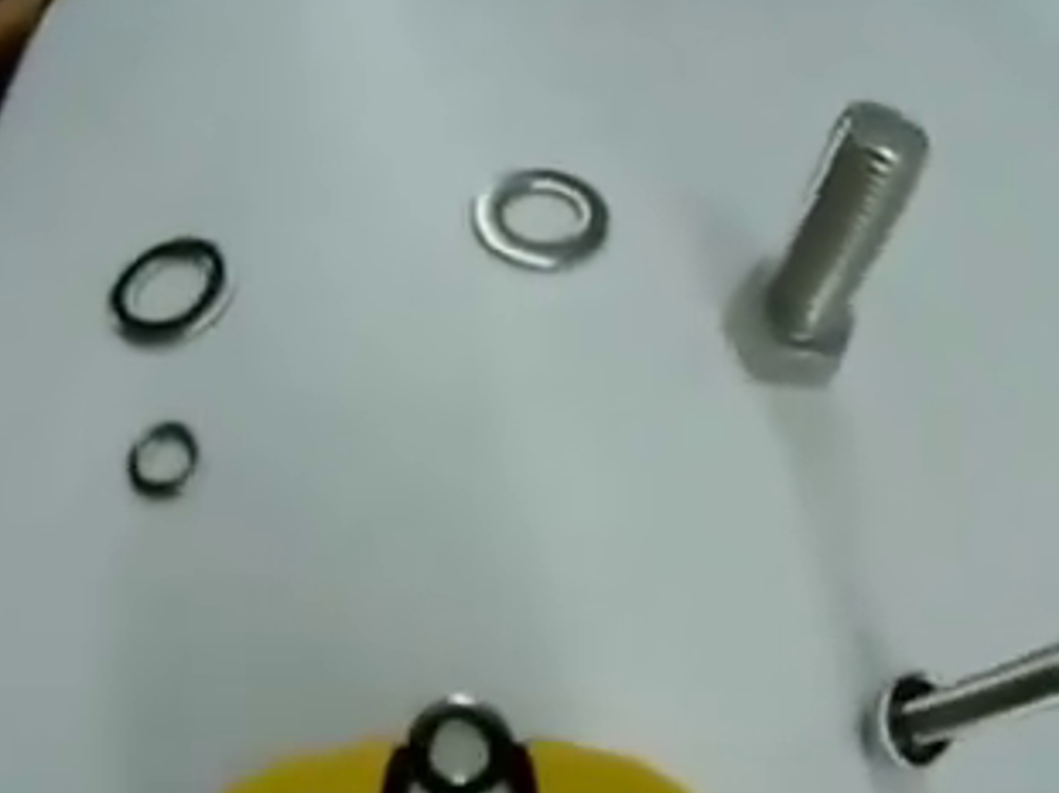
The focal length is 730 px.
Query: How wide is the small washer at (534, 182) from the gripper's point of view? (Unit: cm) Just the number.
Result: 3.6
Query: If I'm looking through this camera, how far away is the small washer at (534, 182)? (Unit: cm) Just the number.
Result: 19.4
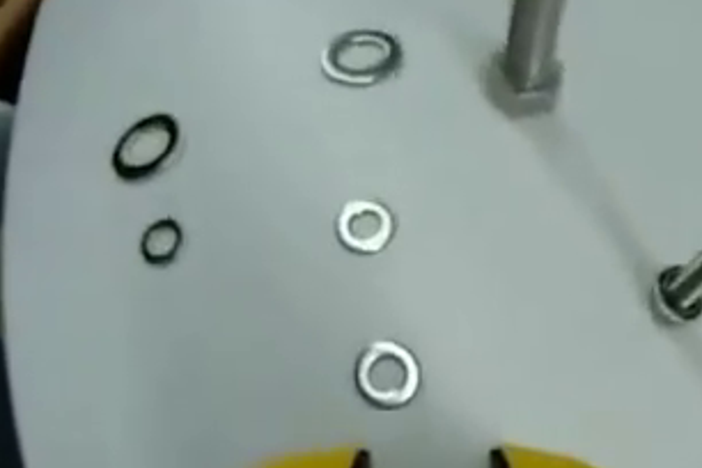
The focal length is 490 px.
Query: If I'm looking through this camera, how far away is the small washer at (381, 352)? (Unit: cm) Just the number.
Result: 14.0
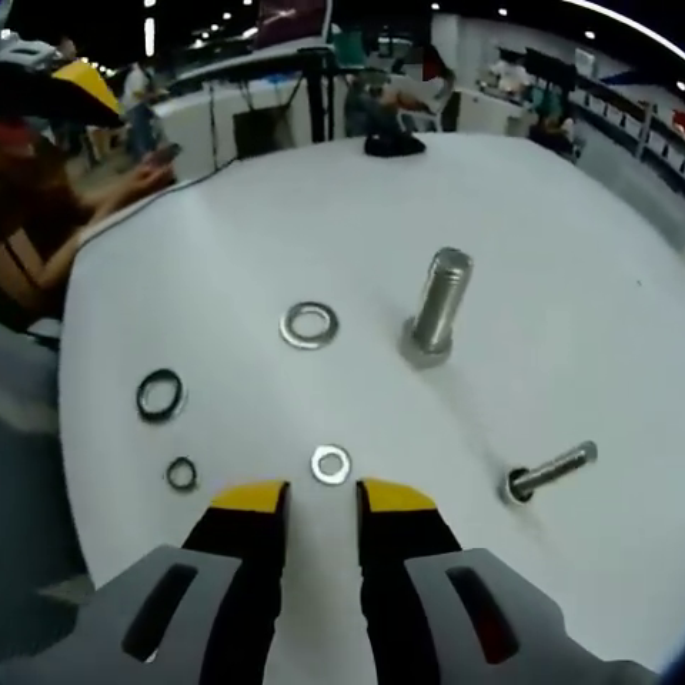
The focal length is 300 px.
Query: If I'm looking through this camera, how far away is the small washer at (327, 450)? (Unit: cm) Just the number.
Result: 14.0
